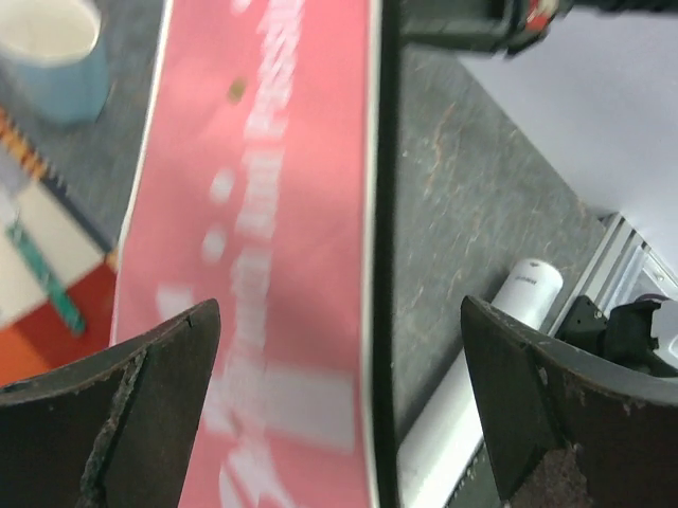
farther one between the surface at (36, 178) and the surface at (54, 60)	The surface at (36, 178).
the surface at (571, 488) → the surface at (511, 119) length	723 millimeters.
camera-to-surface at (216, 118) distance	185 millimeters.
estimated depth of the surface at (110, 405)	80 millimeters.
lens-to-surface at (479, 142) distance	652 millimeters.
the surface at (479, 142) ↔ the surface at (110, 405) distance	661 millimeters.
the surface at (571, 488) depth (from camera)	78 millimeters.
